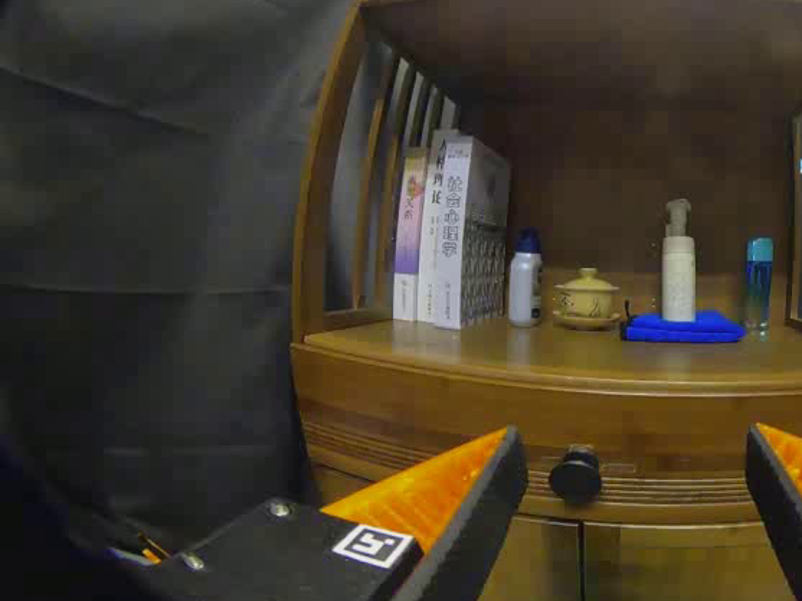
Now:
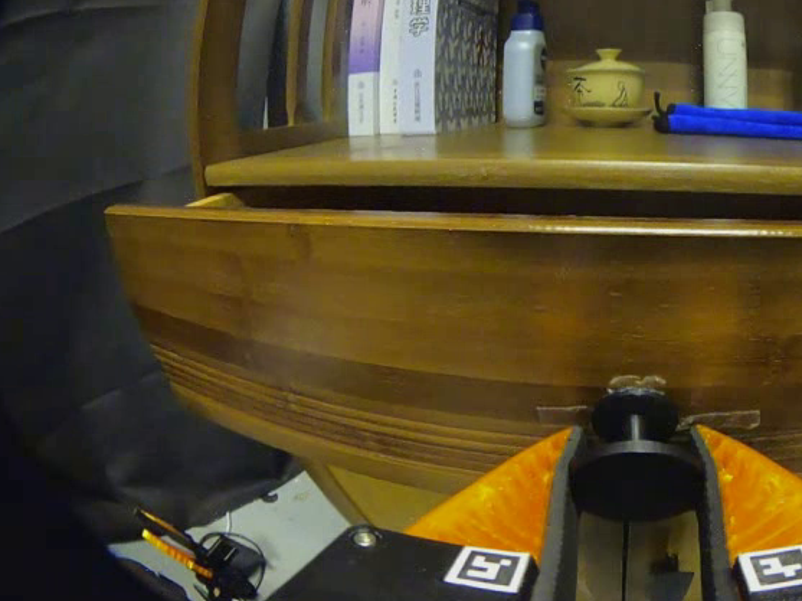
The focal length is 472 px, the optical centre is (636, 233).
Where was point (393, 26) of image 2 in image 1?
[429, 240]
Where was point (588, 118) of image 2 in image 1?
[571, 324]
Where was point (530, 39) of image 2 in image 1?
[530, 261]
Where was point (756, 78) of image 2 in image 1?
[706, 285]
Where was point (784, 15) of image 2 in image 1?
[731, 227]
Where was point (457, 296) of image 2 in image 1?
hidden
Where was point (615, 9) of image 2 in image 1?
[597, 226]
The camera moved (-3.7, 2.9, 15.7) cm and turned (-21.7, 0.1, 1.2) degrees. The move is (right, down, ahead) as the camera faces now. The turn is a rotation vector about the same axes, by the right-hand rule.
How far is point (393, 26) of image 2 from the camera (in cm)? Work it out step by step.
In image 1: (429, 240)
Lens distortion: too large to triangulate
Depth ~ 32.6 cm
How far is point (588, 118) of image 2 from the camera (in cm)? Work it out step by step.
In image 1: (571, 324)
Lens distortion: too large to triangulate
Depth ~ 41.8 cm
